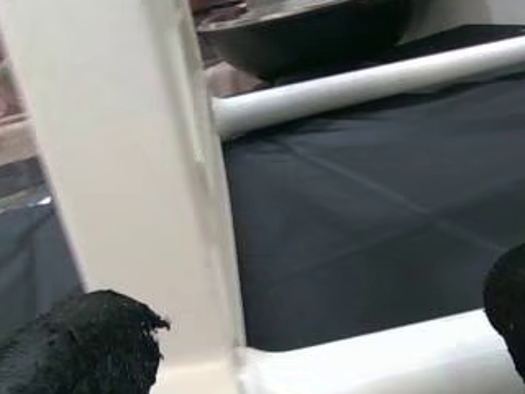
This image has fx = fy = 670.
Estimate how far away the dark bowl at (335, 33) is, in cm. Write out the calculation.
Real size ≈ 27.8 cm
Opposite edges: (217, 49), (408, 24)
Size in pixels = sqrt((408 - 217)^2 + (49 - 24)^2) = 193 px
Distance = focal length * real size / size in pixels = 670 * 27.8 / 193 = 96.5 cm
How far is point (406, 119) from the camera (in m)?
0.61
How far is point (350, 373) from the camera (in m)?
0.20
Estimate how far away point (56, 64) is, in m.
0.14
